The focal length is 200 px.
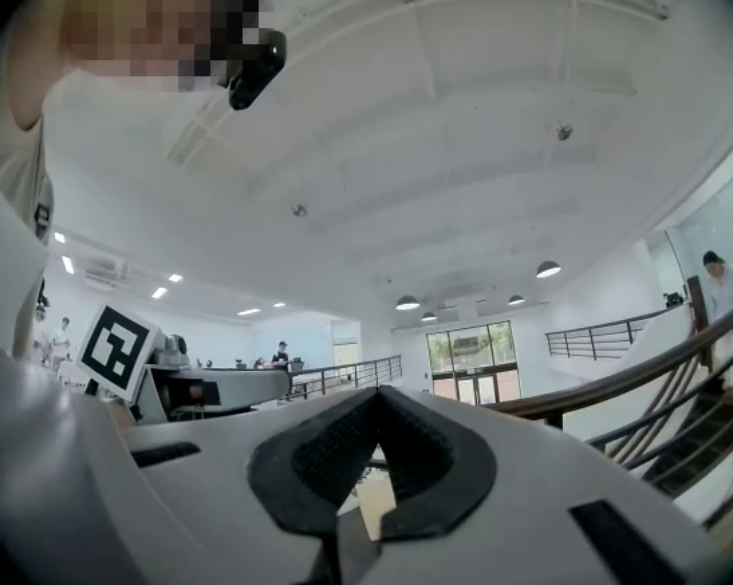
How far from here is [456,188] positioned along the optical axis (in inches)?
117.09

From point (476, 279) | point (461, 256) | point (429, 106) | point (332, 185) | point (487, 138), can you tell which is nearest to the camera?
point (429, 106)

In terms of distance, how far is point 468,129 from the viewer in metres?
1.97

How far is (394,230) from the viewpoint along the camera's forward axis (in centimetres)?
399.1

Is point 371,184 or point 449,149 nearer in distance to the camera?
point 449,149

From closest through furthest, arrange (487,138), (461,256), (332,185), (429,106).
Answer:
(429,106) → (487,138) → (332,185) → (461,256)

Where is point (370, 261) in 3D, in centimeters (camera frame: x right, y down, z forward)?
(9.5, -75.6, 491.0)

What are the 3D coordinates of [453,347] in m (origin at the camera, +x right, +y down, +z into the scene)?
(3.179, 2.038, 6.916)

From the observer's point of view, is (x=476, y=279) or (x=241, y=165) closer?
(x=241, y=165)

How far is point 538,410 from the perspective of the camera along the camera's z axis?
489 mm

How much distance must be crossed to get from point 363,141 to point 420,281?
169.57 inches

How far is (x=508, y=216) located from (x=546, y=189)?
36.37 inches

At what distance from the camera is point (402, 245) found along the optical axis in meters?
4.43

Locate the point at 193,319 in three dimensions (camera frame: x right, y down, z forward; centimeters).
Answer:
(-585.8, 92.2, 573.7)

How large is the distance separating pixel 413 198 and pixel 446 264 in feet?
7.98

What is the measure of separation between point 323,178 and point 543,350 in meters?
7.83

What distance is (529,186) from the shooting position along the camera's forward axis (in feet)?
8.94

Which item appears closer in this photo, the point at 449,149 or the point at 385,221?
the point at 449,149

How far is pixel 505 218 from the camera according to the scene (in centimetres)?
353.0

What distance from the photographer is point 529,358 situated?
213.22 inches

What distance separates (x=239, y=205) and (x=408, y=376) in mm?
7202

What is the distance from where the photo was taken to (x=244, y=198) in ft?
8.96

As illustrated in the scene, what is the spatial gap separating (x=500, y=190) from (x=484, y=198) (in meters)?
0.32
